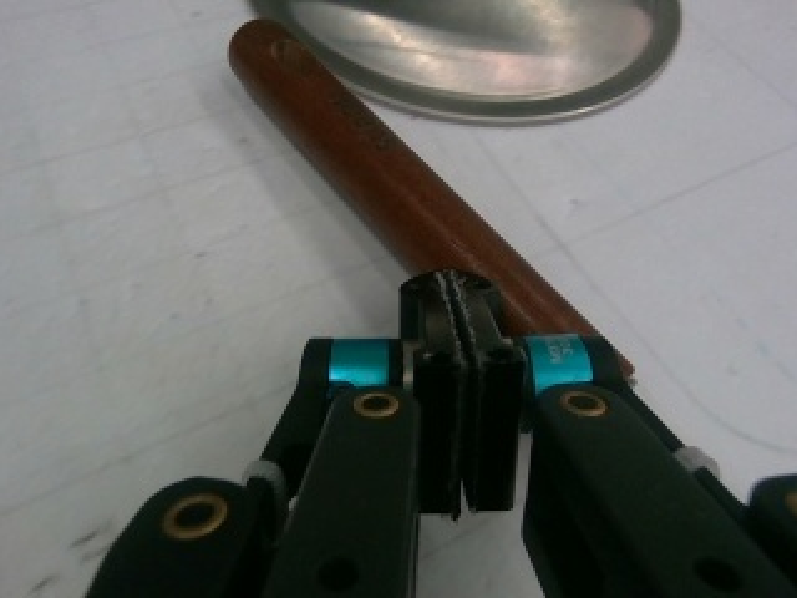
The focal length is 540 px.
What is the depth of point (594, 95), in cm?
15.6
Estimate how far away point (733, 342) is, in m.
0.122
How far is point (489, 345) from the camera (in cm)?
7.8
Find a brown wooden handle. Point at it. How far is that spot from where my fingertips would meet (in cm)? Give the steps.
Where the fingertips would meet: pixel (430, 330), depth ~ 11.2 cm
Brown wooden handle: pixel (429, 230), depth ~ 9.8 cm
Forward = object depth - fingertip depth = 9.8 - 11.2 = -1.4 cm
Right of the fingertips ~ -0.1 cm
Down from the fingertips ~ -1.9 cm
Straight-line distance = sqrt(forward**2 + right**2 + down**2) = sqrt((-1.4)**2 + (-0.1)**2 + (-1.9)**2) = 2.4 cm
